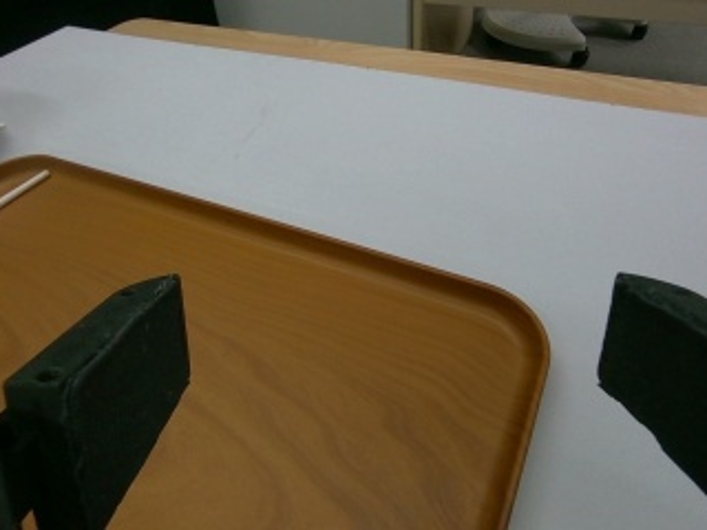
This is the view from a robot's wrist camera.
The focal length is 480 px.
1. What's the depth to point [447, 405]?
Roughly 19.6 cm
2. What's the depth to point [206, 308]?
Roughly 24.2 cm
3. What's the depth to point [520, 319]?
Roughly 21.6 cm
4. What's the depth to point [235, 394]?
Roughly 20.6 cm
5. What's the depth to point [118, 221]?
Roughly 29.5 cm
6. What's the depth to point [102, 199]?
Roughly 31.2 cm
